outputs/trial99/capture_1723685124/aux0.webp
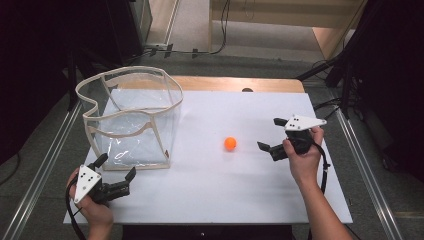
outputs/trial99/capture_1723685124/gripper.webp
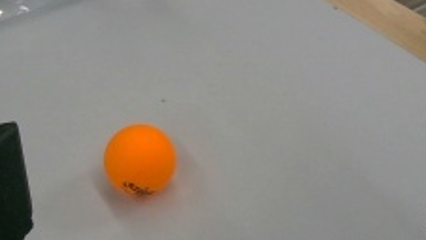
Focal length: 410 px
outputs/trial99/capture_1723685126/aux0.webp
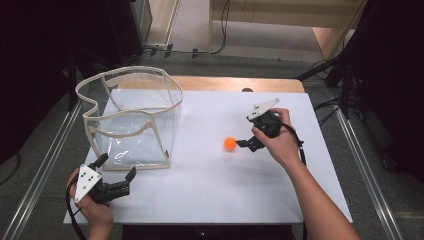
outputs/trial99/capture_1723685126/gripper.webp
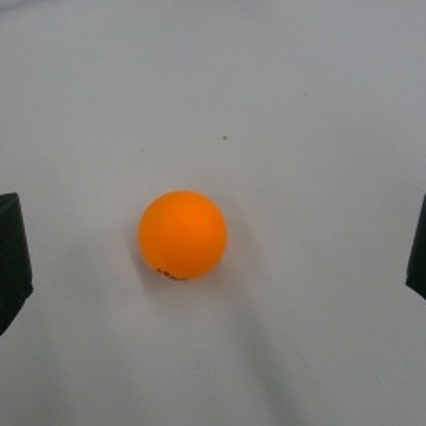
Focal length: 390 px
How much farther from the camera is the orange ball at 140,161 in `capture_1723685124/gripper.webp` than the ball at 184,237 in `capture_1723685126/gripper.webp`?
5.5 centimetres
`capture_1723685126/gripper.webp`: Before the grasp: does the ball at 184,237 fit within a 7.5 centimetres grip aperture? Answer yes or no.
yes
